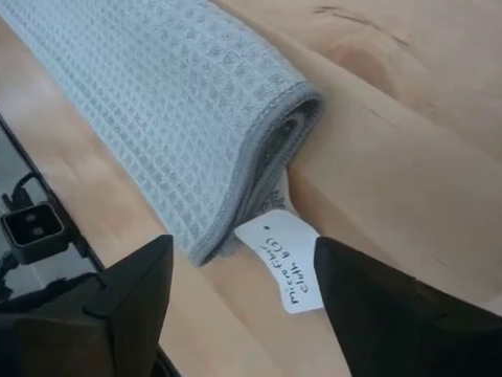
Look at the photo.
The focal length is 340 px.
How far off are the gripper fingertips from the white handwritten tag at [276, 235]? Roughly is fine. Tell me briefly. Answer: Around 4 centimetres to the white handwritten tag at [276, 235].
